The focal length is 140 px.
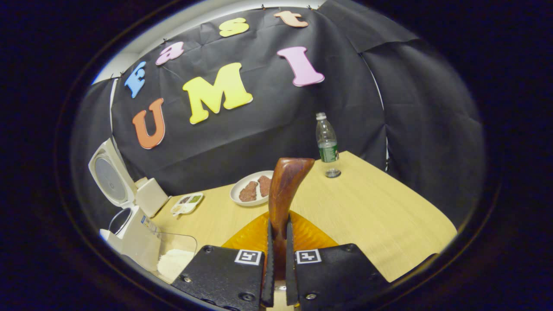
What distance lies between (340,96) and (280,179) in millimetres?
708

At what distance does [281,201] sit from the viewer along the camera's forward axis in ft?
0.335

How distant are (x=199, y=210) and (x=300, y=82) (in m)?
0.775

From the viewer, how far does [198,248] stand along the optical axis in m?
0.239

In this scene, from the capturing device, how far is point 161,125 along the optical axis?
545mm

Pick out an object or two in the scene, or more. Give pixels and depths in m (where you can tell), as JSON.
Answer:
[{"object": "white box", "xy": [151, 196]}, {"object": "table", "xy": [380, 216], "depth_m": 0.211}, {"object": "brown wooden spoon", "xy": [285, 185], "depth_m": 0.099}, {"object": "clear rice container", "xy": [175, 258]}, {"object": "small sauce dish", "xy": [186, 204], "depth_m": 0.480}, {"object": "cooker", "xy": [129, 231]}]

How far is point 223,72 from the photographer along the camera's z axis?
547 millimetres

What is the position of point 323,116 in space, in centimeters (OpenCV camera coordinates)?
(13.5, -13.9, 37.5)

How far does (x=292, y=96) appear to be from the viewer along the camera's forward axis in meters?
0.597

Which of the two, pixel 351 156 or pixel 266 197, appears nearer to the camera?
pixel 266 197

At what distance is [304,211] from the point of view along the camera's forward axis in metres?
0.321

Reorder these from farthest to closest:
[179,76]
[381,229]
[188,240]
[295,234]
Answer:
[179,76] → [188,240] → [381,229] → [295,234]

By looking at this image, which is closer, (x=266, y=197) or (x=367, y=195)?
(x=367, y=195)

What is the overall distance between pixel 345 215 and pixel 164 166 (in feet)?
2.859

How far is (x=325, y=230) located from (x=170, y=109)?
882 millimetres

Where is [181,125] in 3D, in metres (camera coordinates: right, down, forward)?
(-0.514, -0.204, 0.591)

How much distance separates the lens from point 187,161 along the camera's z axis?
2.117ft

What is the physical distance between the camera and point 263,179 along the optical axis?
0.514 m
